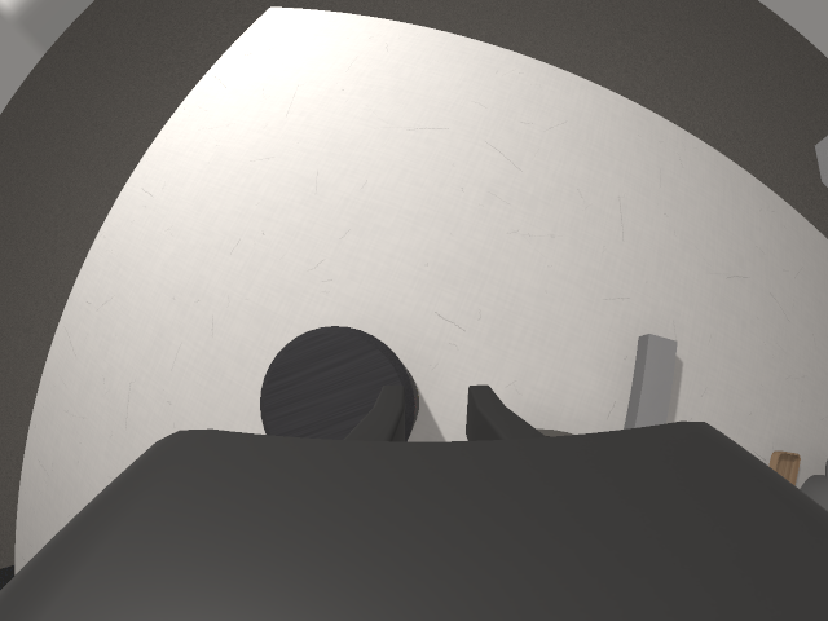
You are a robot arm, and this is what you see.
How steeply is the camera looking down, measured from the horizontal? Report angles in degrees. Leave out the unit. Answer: 77
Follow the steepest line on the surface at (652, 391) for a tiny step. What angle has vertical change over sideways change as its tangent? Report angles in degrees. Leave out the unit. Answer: 0
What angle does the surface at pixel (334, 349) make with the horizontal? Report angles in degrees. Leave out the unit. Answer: 0
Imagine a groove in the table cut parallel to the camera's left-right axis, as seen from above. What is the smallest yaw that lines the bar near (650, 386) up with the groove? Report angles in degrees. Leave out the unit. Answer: 76
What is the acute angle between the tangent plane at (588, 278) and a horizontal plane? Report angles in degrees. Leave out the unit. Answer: 0
